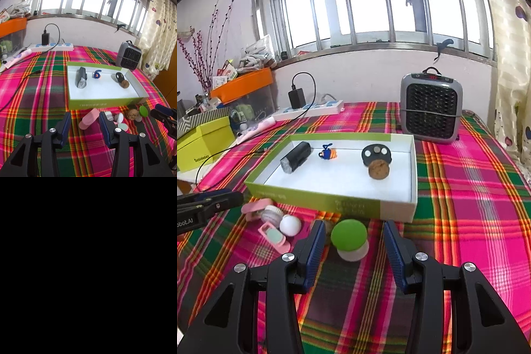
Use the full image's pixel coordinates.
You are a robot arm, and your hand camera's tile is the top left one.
In this image, the depth of the walnut at pixel (125, 84) is roughly 24.5 cm.
Measured from the camera, the green-walled white tray at pixel (105, 104) is 18.0 cm away.
As the crow flies, the power strip at pixel (52, 45) to the walnut at pixel (125, 84) is 37.7 cm.
